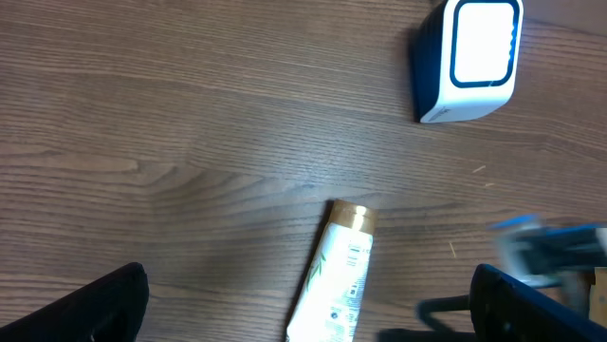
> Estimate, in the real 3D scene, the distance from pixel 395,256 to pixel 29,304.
0.377 m
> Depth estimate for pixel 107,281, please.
0.078 m
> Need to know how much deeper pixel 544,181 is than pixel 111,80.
0.071 m
